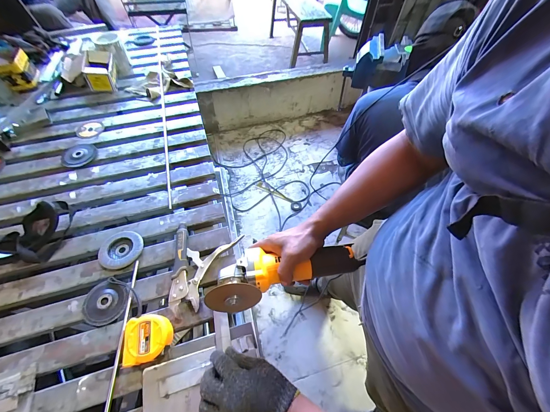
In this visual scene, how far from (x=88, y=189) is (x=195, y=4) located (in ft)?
7.723

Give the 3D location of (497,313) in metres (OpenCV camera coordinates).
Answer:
(0.212, 0.103, 0.240)

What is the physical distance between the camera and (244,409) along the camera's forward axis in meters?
0.363

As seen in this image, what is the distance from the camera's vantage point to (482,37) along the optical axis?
0.235 meters

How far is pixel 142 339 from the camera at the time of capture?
0.447 m

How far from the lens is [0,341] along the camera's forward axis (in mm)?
469

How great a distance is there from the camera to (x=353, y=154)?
0.994 m

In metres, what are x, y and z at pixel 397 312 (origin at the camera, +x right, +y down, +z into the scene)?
(0.158, 0.137, 0.324)

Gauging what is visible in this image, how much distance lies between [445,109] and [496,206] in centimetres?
15.5

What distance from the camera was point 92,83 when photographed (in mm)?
875

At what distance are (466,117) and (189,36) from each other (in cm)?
263.8

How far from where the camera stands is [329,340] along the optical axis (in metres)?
1.268

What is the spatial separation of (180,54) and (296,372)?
4.959 ft

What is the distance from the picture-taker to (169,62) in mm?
1039

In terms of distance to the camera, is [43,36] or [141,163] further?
[43,36]

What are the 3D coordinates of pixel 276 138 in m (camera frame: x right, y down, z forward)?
(0.009, -0.547, 2.035)

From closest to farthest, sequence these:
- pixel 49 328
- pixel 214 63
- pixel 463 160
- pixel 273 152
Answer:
1. pixel 463 160
2. pixel 49 328
3. pixel 273 152
4. pixel 214 63

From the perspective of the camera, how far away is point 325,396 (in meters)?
1.119

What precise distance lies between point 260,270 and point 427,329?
0.254m

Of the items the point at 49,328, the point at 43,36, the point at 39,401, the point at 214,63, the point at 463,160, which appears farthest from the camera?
the point at 214,63

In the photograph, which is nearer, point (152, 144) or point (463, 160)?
point (463, 160)

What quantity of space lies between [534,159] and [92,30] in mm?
1559

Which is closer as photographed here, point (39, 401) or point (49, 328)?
point (39, 401)
